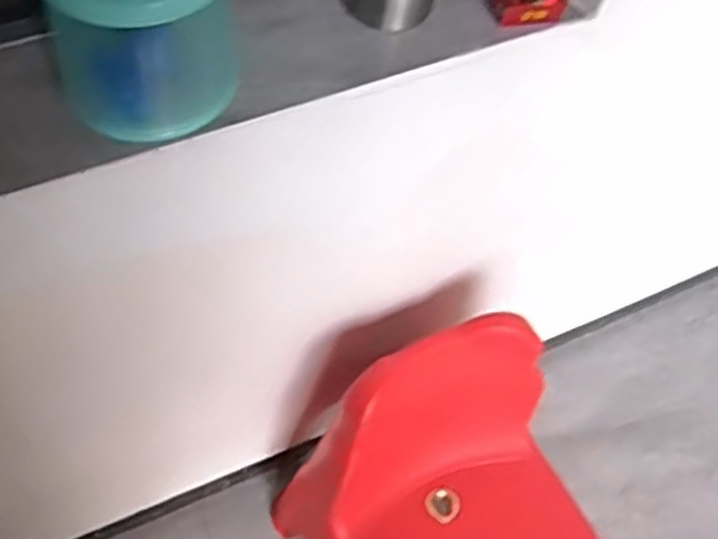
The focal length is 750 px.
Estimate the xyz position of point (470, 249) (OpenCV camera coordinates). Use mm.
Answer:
(145, -29, 1031)

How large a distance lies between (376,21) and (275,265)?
302 millimetres

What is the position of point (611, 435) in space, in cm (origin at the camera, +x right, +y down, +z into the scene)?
(45.8, 30.0, 150.9)

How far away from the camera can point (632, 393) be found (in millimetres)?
1558

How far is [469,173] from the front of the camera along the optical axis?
3.078 ft

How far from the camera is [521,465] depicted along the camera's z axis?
1.108 metres

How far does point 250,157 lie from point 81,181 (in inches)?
5.85

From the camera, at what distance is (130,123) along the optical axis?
1.732 feet

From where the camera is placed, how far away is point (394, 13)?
24.59 inches

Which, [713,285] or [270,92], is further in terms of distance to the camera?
[713,285]

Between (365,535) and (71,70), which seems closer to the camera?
(71,70)

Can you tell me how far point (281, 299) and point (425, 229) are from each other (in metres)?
0.209

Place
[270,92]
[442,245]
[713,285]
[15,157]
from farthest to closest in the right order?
[713,285] > [442,245] > [270,92] > [15,157]

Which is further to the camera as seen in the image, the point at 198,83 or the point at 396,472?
the point at 396,472

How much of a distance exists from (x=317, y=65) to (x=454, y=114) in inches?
10.62

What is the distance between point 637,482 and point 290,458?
623 millimetres

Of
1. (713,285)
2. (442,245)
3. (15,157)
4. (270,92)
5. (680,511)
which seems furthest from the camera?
(713,285)

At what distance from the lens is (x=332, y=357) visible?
3.624 feet

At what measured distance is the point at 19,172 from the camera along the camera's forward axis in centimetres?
50.9

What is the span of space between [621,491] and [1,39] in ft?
4.250

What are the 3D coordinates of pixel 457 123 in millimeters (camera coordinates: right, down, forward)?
(109, -167, 858)

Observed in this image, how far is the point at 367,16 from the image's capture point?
25.39 inches

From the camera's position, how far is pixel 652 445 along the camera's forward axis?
150.6cm
